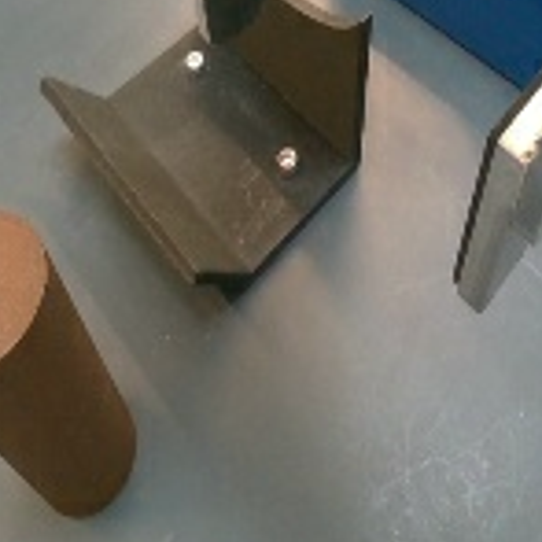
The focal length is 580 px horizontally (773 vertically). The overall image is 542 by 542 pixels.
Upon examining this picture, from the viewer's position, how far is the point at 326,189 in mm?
286

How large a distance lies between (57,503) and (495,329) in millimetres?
191

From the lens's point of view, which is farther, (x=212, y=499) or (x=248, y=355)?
(x=248, y=355)

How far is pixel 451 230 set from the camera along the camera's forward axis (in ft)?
0.918

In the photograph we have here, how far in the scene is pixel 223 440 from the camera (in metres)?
0.246

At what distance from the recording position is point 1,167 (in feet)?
1.025

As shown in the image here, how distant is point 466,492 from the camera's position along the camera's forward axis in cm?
23.0

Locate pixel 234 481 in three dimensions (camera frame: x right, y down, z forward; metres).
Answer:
(-0.015, 0.064, 0.239)

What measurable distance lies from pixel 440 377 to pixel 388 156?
0.096 metres

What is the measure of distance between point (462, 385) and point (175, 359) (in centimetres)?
12.7

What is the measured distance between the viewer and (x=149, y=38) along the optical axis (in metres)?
0.346

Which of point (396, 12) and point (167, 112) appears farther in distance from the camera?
point (396, 12)

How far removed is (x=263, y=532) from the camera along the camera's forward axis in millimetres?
230

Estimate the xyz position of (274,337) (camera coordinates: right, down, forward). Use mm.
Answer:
(2, 22, 263)

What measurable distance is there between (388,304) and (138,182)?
0.122 metres

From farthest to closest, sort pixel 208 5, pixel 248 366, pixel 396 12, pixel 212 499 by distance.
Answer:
pixel 396 12, pixel 248 366, pixel 212 499, pixel 208 5

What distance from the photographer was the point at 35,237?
16.9 centimetres

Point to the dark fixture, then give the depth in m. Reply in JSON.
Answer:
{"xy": [219, 138], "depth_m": 0.303}
